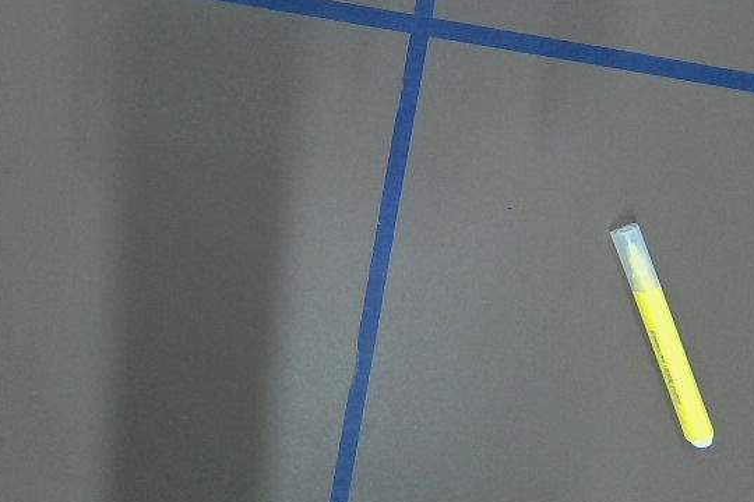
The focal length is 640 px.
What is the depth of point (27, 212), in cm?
35.4
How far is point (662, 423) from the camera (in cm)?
37.9
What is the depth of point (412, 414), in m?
0.374
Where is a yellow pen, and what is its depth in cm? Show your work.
Location: (662, 333)
Edges: (624, 226), (704, 448)
Size in pixels = sqrt((704 - 624)^2 + (448 - 226)^2) = 236 px
Physical size ≈ 14.0 cm
Depth = focal length * physical size / size in pixels = 640 * 14.0 / 236 = 38.0 cm
